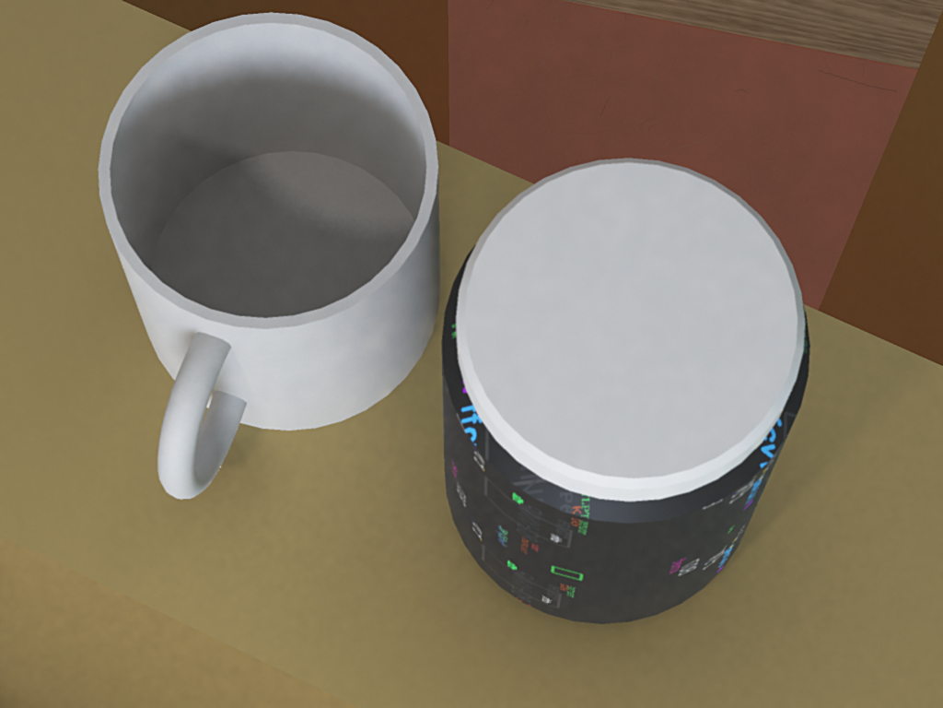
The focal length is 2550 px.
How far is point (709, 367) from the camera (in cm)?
59.8
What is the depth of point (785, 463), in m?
0.739
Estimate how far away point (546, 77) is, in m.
1.457
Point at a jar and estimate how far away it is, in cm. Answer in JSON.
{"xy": [618, 386], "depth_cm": 59.6}
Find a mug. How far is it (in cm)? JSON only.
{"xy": [273, 224], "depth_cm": 75.6}
